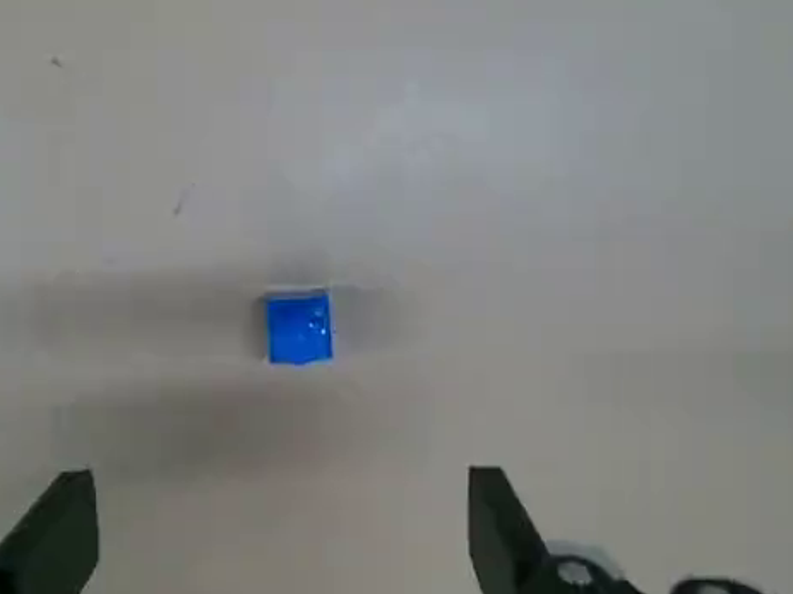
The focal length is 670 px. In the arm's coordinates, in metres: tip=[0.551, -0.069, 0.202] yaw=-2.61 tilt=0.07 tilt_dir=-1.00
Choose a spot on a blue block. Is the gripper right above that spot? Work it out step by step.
Blue block: pixel (297, 317)
Going straight down, the gripper lands at: (308, 343)
Gap right in the image: about -0.006 m
Gap up in the image: about 0.012 m
Image right, in the arm's axes = (cos(yaw), sin(yaw)) = (cos(-2.61), sin(-2.61)) = (-0.862, -0.507)
Image up, in the arm's axes = (-sin(yaw), cos(yaw)) = (0.507, -0.862)
Move = gap right * image right + gap up * image up = -0.006 * (-0.862, -0.507) + 0.012 * (0.507, -0.862) = (0.011, -0.007) m
New position = tip + move = (0.551, -0.069) + (0.011, -0.007) = (0.562, -0.076) m
Distance to move = sqrt(0.011^2 + (-0.007)^2) = 0.013 m
Lined up (within 0.02 m)? 0.013 < 0.02, so yes
